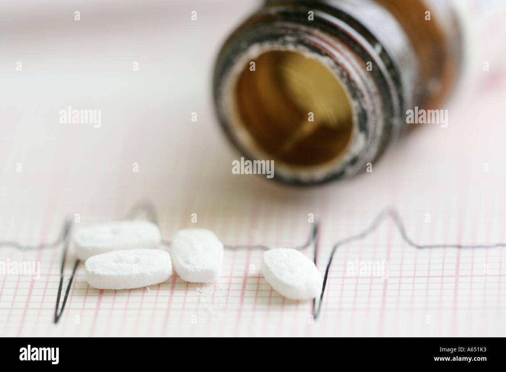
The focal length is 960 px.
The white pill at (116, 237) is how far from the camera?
It's roughly 7.1 cm from the lens.
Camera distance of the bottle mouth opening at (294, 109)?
The camera is 8.0 cm from the bottle mouth opening at (294, 109).
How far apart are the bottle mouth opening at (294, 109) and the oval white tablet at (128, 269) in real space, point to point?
Close to 2.1 cm.
